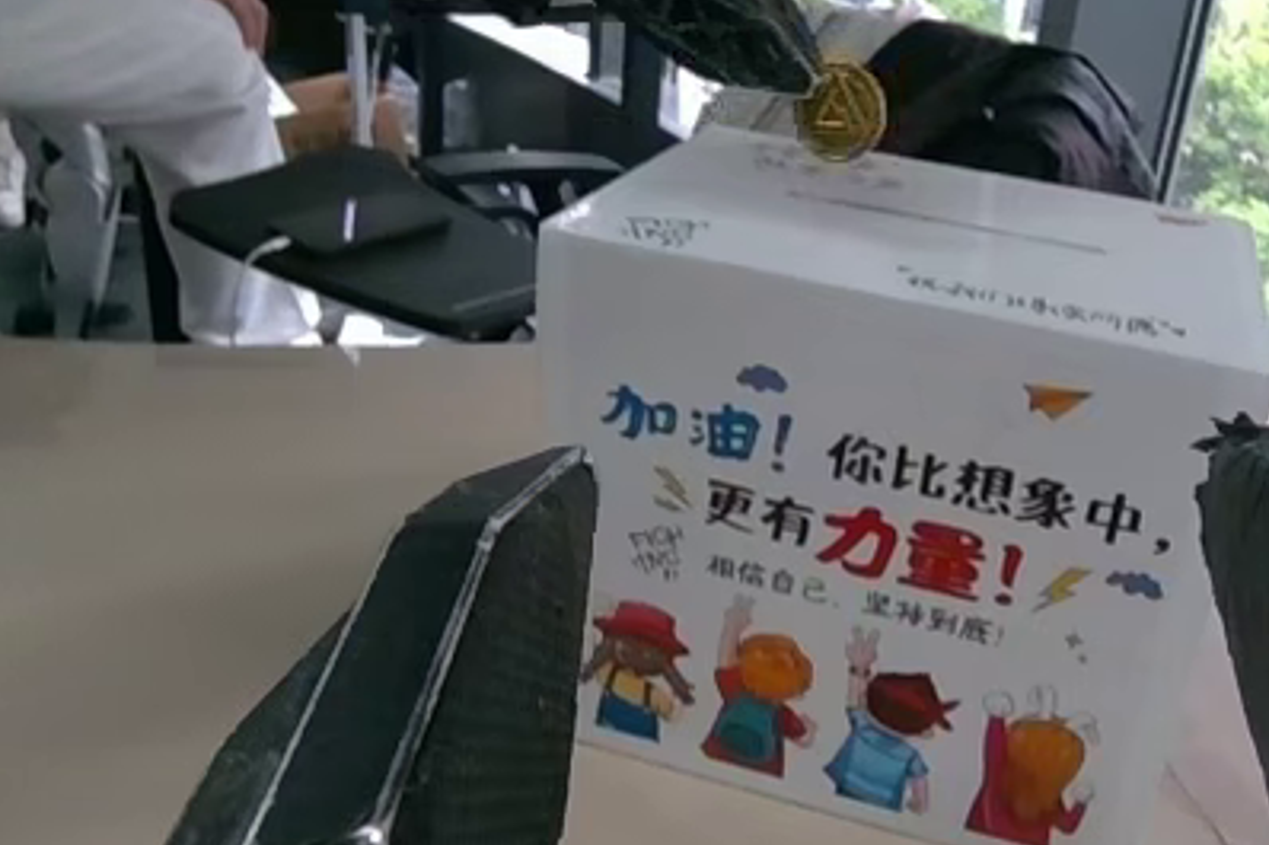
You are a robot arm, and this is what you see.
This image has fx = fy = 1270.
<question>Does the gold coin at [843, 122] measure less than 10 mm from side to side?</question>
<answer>No</answer>
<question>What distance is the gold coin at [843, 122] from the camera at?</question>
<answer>344 mm</answer>
